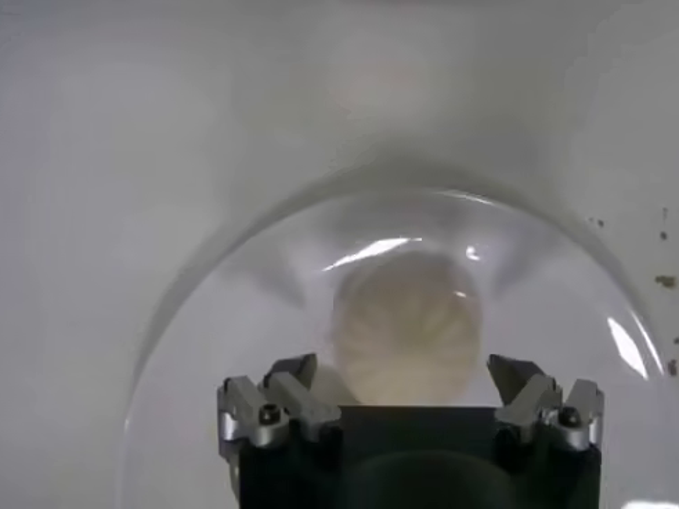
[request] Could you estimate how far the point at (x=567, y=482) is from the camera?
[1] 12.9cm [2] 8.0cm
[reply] [1]
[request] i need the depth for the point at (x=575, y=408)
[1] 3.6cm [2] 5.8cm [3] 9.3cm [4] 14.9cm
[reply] [4]
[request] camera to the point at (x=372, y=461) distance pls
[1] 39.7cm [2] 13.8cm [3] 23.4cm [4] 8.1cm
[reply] [2]
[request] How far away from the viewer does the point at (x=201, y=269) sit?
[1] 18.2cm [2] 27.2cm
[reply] [2]
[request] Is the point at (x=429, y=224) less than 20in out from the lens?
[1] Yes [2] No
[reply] [1]
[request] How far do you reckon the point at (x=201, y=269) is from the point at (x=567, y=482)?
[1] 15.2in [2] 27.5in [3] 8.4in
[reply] [3]
